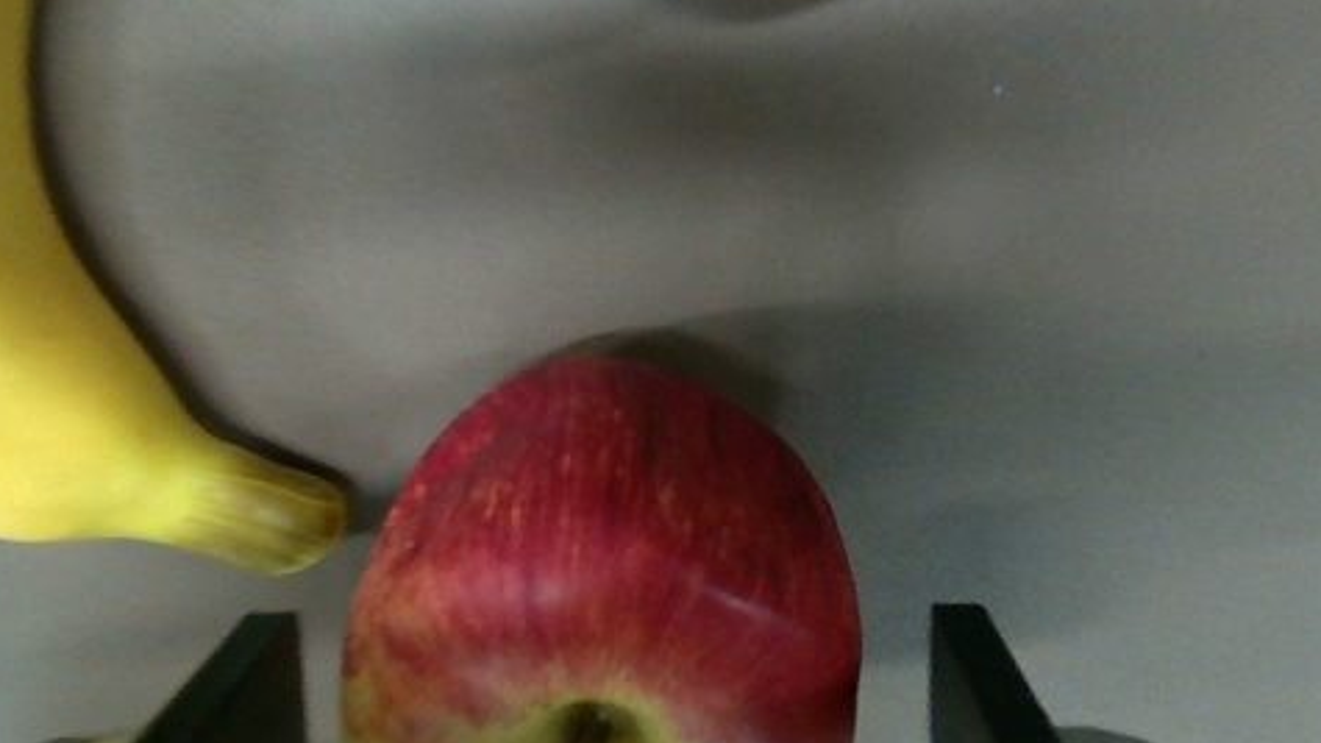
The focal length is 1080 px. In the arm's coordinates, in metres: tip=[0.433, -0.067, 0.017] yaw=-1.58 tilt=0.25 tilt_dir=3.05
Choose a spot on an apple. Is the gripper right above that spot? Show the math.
Apple: pixel (604, 646)
Going straight down, the gripper lands at: (622, 634)
Gap right in the picture ≈ 0.002 m
Gap up in the picture ≈ 0.027 m
Picture right, in the arm's axes = (cos(yaw), sin(yaw)) = (cos(-1.58), sin(-1.58)) = (-0.009, -1.000)
Picture up, in the arm's axes = (-sin(yaw), cos(yaw)) = (1.000, -0.009)
Move = gap right * picture right + gap up * picture up = 0.002 * (-0.009, -1.000) + 0.027 * (1.000, -0.009) = (0.027, -0.002) m
New position = tip + move = (0.433, -0.067) + (0.027, -0.002) = (0.460, -0.069) m
Length of the move = sqrt(0.027^2 + (-0.002)^2) = 0.027 m
Lined up (within 0.02 m)? 0.027 >= 0.02, so no
